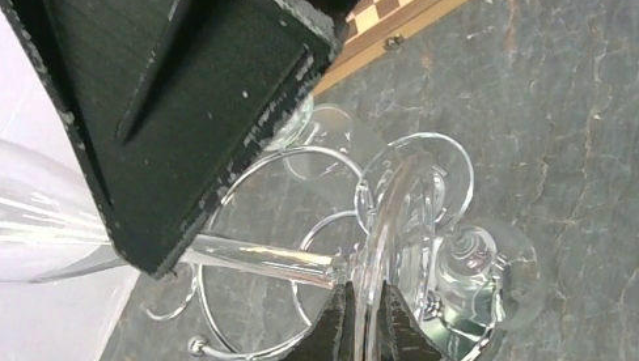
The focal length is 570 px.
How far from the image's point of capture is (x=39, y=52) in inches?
4.38

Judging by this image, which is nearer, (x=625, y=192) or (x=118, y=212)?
(x=118, y=212)

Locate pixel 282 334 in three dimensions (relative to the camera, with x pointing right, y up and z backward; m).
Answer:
(-0.042, -0.175, -0.639)

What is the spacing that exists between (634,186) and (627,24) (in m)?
0.167

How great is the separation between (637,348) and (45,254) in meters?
0.420

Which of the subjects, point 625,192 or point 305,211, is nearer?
point 625,192

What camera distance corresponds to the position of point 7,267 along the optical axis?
6.99 inches

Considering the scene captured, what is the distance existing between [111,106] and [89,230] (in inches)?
2.77

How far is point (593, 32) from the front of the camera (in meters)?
0.543

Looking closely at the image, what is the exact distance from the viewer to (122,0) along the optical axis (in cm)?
10.7

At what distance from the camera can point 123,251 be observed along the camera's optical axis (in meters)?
0.135

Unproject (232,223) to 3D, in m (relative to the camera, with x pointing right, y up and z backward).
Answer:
(-0.113, -0.058, -0.763)

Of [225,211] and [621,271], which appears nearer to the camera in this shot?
[621,271]

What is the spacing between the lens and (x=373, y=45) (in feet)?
2.300

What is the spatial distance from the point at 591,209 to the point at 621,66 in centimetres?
14.4

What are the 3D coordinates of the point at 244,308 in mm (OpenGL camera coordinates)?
(-90, -156, -691)

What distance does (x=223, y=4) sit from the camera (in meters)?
0.103

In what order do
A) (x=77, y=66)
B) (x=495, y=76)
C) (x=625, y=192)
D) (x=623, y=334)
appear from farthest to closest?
(x=495, y=76) → (x=625, y=192) → (x=623, y=334) → (x=77, y=66)

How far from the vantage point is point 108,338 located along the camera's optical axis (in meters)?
0.840

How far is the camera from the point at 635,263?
437 millimetres

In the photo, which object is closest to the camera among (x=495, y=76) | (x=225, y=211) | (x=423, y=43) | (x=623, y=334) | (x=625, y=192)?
(x=623, y=334)

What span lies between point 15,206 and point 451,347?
418 mm

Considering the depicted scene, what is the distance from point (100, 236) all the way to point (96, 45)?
7.9 cm
